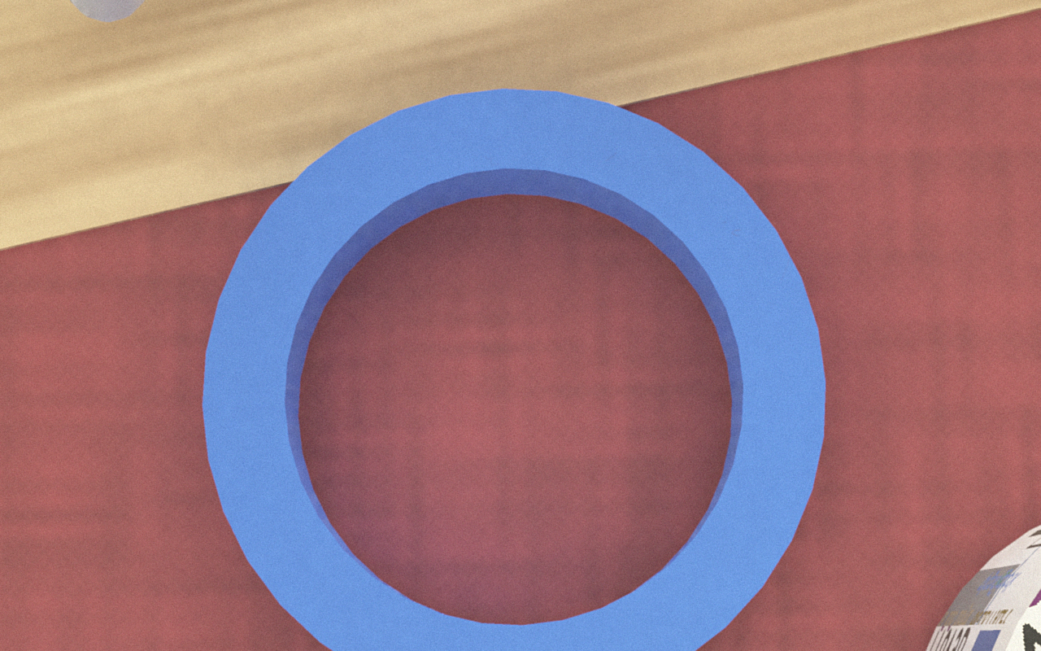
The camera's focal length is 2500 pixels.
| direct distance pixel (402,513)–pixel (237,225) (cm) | 5.9 |
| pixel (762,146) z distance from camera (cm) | 44.4 |
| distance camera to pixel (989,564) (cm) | 42.5 |
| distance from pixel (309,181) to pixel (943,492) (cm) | 12.3 |
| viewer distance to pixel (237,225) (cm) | 44.3 |
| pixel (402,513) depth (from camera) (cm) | 43.6 |
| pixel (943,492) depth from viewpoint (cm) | 43.6 |
